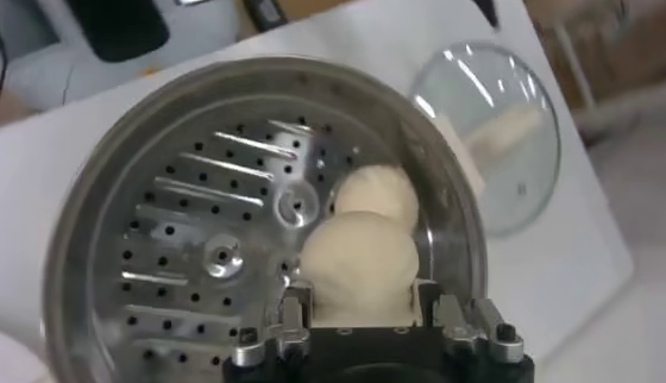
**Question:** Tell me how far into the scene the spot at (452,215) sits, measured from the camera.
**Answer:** 32.5 cm

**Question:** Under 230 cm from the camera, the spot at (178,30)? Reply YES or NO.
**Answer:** YES

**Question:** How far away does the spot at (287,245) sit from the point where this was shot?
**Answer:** 32.8 cm

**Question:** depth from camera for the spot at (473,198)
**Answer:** 30.8 cm

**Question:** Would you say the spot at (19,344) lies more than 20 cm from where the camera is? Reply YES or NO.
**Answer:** YES

